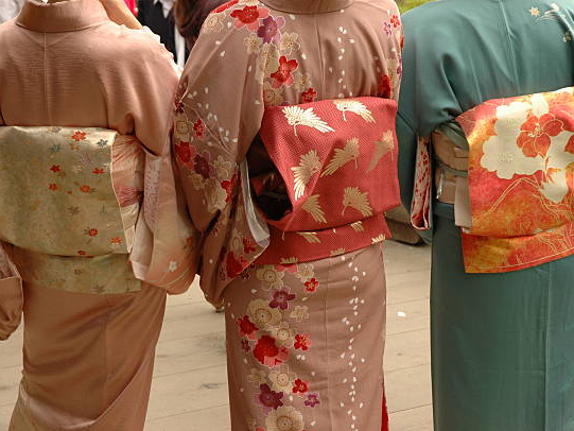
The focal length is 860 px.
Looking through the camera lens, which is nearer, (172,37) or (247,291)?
(247,291)

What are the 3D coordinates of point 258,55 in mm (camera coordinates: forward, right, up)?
(1986, -66, 368)

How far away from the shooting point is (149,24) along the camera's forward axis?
4.86m

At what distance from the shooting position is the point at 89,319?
2377 millimetres

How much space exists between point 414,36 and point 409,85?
0.13m

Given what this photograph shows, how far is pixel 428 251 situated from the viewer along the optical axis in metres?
5.18

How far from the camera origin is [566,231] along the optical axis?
2.38 m

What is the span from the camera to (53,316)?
7.82ft

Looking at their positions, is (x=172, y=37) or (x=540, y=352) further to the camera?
(x=172, y=37)

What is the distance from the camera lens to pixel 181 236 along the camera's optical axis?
230cm

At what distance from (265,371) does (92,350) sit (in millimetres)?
537

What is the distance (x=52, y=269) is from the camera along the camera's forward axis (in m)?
2.33

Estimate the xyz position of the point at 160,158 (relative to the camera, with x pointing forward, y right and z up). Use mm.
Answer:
(2254, -330, 149)

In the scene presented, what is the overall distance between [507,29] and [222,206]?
2.90 ft

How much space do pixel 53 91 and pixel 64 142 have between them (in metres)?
0.13

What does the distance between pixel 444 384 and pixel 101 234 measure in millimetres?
1094

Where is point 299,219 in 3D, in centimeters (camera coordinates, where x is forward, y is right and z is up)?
(209, 3, -1)

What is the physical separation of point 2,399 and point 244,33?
2079 millimetres

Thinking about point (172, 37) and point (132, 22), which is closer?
point (132, 22)

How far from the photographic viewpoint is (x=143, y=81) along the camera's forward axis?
2202 millimetres

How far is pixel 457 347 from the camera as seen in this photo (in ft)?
8.16
